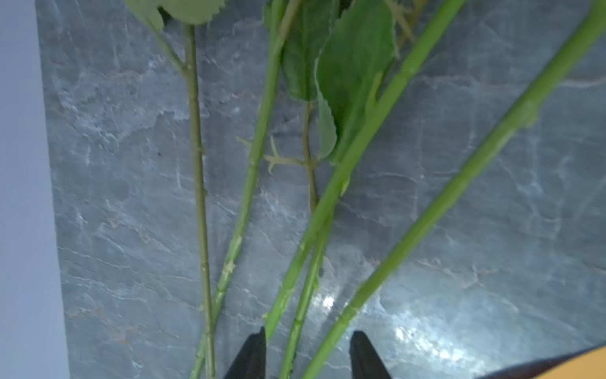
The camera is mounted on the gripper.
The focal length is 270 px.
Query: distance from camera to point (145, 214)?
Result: About 5.8 inches.
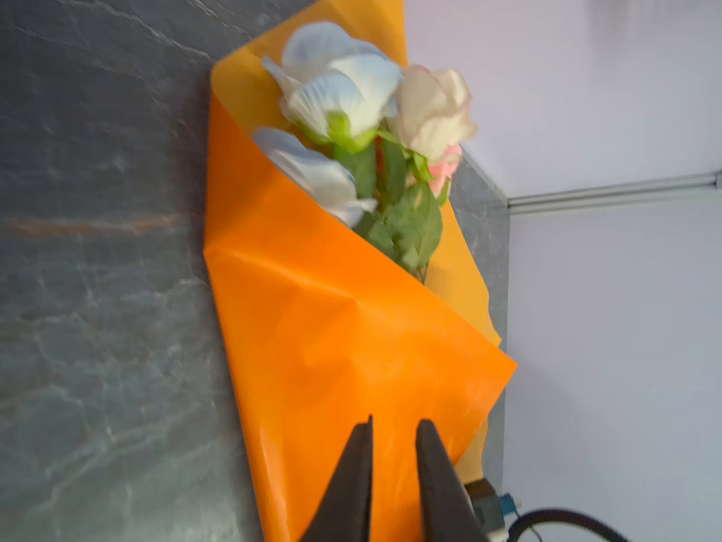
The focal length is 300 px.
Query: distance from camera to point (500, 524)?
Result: About 10.5 inches.
